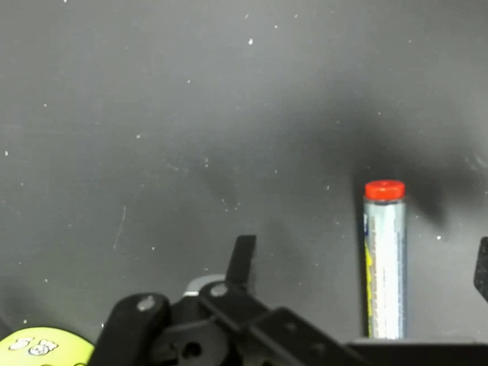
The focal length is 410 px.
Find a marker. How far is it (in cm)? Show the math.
Position in the image: (386, 205)
Endpoints: (365, 259), (406, 259)
Apparent size = 406 − 365 = 41 px
True size ≈ 1.8 cm
Depth = focal length × true size / apparent size = 410 × 1.8 / 41 = 18.0 cm
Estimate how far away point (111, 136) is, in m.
0.198
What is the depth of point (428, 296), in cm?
20.4
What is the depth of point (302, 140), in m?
0.190
